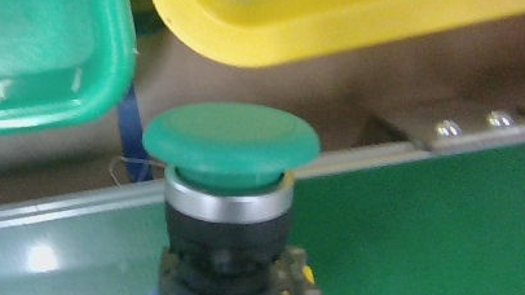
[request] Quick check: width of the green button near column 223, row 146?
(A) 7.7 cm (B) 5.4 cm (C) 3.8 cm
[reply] C
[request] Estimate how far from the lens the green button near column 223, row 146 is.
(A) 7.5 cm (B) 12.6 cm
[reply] B
